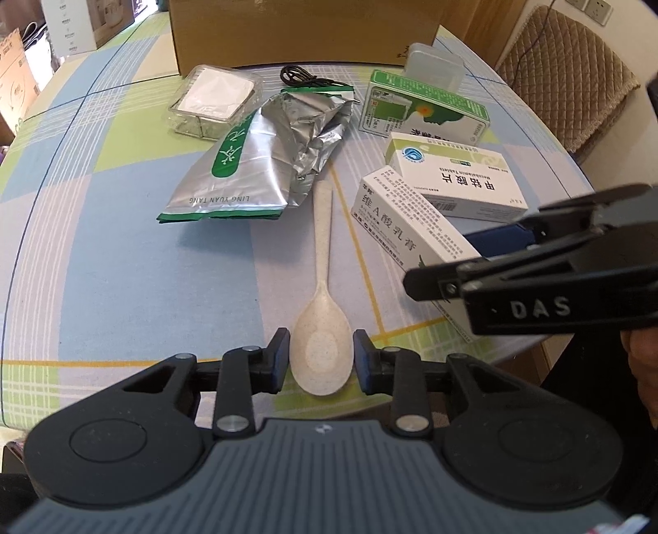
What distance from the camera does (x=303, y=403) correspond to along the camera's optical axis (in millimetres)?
156

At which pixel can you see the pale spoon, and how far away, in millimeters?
(323, 312), 169 millimeters

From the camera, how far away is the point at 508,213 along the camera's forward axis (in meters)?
0.229

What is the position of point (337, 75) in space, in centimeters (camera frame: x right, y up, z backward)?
(1.7, 23.1, -32.9)

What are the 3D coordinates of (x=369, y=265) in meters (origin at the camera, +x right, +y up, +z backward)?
(0.031, -0.003, -0.205)

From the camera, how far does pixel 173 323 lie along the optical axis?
16.9cm

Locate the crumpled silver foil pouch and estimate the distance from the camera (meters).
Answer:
(263,160), 0.172 meters

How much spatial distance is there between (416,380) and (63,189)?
0.315m

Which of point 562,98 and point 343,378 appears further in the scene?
point 562,98

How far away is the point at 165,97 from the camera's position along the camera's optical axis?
0.278 meters

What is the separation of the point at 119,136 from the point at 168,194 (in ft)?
0.381

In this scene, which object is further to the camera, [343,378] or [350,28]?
[350,28]

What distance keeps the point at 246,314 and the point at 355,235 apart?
0.093 meters

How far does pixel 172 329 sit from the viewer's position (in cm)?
16.7

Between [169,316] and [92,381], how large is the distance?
2.79 inches

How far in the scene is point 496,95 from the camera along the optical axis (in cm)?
38.0

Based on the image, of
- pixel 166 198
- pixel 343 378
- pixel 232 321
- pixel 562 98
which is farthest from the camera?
pixel 562 98

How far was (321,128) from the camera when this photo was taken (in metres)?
0.243

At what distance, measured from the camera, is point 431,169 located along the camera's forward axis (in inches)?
8.81
